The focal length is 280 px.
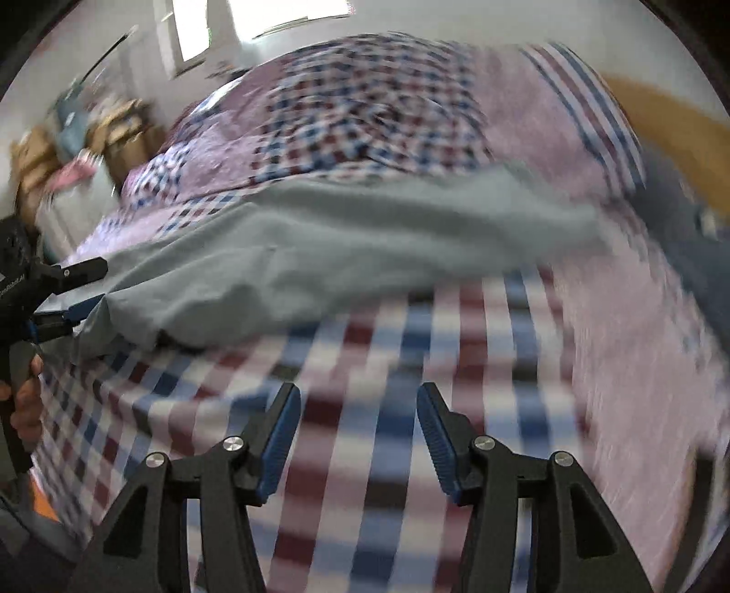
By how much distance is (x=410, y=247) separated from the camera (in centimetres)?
29.1

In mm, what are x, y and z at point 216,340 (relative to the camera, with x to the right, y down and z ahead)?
(-120, 19, 214)

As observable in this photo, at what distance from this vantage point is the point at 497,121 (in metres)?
0.47

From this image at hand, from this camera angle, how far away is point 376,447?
146 mm

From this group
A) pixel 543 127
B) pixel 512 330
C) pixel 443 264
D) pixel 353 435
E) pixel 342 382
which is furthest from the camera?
pixel 543 127

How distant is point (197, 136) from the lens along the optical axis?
54.6cm

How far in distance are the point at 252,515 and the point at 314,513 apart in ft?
0.12

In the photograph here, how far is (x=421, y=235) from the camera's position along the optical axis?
1.002 ft

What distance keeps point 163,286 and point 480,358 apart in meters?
0.30

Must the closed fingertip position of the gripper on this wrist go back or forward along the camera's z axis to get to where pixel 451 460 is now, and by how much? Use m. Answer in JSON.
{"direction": "back", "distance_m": 0.058}

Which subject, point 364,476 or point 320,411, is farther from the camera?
point 320,411

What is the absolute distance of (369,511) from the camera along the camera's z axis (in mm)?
122

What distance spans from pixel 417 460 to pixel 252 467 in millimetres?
102

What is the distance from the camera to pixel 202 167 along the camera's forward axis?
0.51 m

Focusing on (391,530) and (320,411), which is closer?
(391,530)

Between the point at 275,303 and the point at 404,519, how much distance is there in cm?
19.3

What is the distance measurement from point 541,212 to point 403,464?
412 mm

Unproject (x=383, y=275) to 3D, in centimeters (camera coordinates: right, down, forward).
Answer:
(2.3, -3.9, 26.1)

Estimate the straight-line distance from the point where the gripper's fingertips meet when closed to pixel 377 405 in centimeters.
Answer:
4.1

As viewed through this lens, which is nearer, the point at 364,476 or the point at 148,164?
the point at 364,476

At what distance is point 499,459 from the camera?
6.5 cm

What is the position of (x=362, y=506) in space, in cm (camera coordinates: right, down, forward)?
(0.1, 9.9, 12.4)

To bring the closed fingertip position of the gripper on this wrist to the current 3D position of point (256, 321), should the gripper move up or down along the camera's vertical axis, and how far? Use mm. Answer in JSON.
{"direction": "up", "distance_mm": 33}

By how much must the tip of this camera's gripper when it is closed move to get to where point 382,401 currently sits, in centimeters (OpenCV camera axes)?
(1.3, 1.5, 3.8)

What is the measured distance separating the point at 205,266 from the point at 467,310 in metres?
0.26

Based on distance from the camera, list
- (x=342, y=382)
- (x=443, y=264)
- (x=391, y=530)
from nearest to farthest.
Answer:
1. (x=391, y=530)
2. (x=342, y=382)
3. (x=443, y=264)

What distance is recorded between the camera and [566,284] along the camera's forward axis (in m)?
0.25
